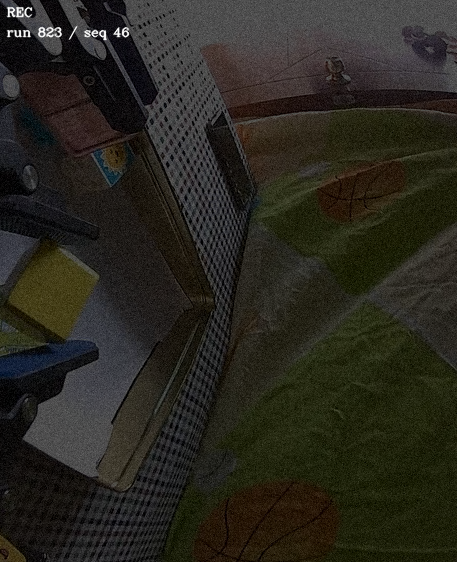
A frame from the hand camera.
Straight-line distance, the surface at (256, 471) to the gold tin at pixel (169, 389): 7in.
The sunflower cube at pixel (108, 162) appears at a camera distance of 7in.
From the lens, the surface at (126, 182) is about 9in away.
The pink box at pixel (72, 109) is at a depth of 5in.
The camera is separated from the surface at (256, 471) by 12in.
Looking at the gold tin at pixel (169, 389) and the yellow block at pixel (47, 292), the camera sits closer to the yellow block.
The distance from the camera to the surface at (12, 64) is 2in.
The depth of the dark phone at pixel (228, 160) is 18in.
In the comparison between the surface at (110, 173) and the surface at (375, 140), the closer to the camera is the surface at (110, 173).
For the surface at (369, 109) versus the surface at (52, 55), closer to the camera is the surface at (52, 55).
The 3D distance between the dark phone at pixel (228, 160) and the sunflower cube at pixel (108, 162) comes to 12in.
